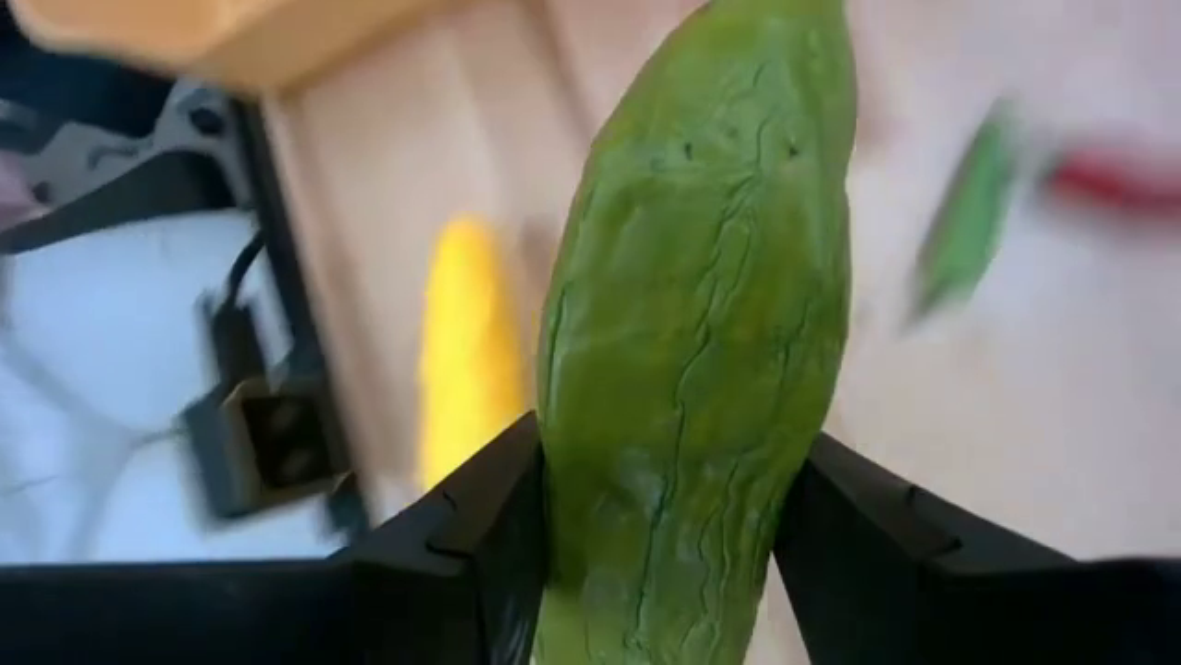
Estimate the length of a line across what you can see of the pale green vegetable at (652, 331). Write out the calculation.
True size ≈ 3.9 cm
Opposite edges: (544, 328), (846, 337)
Size in pixels = sqrt((846 - 544)^2 + (337 - 328)^2) = 302 px
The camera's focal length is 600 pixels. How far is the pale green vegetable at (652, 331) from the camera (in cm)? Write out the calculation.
Distance from the camera = focal length * true size / size in pixels = 600 * 3.9 / 302 = 7.7 cm
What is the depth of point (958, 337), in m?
0.181
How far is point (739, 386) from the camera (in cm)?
7.6
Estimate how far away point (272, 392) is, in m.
0.220
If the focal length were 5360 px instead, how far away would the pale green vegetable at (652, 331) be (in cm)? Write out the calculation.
Distance from the camera = focal length * true size / size in pixels = 5360 * 3.9 / 302 = 69.2 cm
